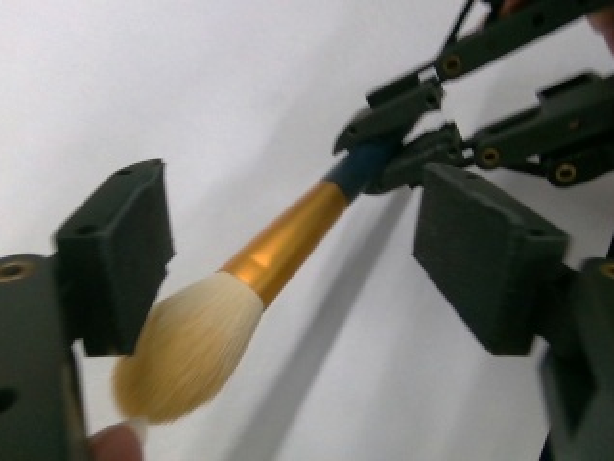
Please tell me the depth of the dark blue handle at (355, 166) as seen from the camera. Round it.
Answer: Around 14 cm
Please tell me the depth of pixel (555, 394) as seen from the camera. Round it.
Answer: Around 7 cm
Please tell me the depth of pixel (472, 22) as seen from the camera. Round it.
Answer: Around 26 cm
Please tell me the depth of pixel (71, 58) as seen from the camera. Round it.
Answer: Around 24 cm
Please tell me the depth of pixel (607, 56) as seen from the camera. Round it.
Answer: Around 28 cm
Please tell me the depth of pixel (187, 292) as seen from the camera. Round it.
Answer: Around 9 cm
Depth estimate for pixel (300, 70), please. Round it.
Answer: Around 25 cm
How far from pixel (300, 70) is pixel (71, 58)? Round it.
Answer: Around 14 cm
